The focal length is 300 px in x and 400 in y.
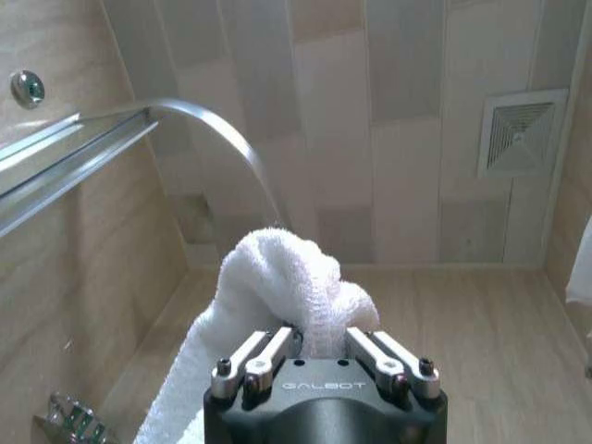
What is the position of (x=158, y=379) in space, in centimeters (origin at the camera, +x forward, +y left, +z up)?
(143.5, 67.2, -55.8)

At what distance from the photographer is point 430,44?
1215 millimetres

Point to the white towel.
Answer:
[294,282]

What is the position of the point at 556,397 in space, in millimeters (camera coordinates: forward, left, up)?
(1037, -900, -451)

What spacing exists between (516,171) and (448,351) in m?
0.661

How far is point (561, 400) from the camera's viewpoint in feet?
3.371

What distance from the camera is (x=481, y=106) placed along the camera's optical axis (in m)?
1.247

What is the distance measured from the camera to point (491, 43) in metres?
1.162

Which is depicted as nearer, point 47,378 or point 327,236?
point 47,378

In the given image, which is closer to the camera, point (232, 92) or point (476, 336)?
point (476, 336)

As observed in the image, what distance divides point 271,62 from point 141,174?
0.880m

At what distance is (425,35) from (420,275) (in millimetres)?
854

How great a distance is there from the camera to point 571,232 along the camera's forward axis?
3.903 feet

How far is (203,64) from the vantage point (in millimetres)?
1500

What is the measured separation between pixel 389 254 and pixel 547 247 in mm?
696

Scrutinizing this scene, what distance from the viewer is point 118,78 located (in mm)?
1607

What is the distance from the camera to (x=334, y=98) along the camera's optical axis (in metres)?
1.396

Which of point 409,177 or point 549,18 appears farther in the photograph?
point 409,177
